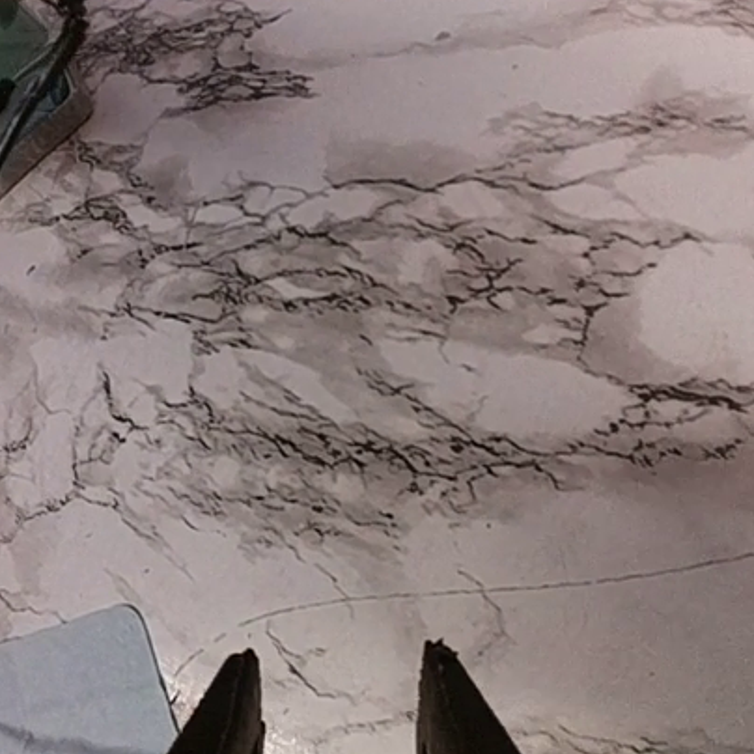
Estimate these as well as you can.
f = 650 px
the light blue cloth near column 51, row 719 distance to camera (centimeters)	19.4
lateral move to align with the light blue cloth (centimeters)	left: 10.3
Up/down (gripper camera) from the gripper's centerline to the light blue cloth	down
